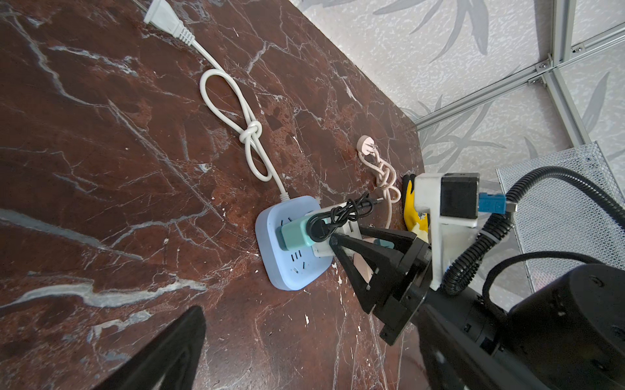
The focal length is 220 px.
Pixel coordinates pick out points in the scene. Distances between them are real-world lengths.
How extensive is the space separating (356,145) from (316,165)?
15.4 cm

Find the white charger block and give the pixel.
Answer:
[323,248]

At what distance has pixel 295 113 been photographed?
1.188 feet

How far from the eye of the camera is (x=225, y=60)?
0.944ft

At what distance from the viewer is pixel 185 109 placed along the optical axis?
0.24 m

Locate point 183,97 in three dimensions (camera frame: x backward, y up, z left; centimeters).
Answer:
(-23.9, 9.9, 13.9)

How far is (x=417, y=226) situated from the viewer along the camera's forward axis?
54.4 cm

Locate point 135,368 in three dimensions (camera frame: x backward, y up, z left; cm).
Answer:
(-6.3, -4.7, 5.0)

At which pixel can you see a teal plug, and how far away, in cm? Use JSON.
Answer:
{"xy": [292, 236], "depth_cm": 24.0}

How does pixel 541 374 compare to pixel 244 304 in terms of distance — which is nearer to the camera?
pixel 541 374

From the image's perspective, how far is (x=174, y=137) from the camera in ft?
0.73

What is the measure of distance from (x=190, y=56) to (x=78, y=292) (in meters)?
0.24

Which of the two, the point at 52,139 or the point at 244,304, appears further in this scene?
the point at 244,304

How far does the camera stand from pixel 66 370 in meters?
0.14

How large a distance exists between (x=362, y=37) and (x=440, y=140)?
19.06 inches

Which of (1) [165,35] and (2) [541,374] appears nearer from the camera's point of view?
(2) [541,374]

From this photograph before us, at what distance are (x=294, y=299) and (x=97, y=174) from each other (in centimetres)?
23.2

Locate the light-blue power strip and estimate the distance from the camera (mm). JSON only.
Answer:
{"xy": [287, 270], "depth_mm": 251}

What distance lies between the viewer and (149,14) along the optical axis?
0.22m

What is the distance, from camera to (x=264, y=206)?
281 millimetres
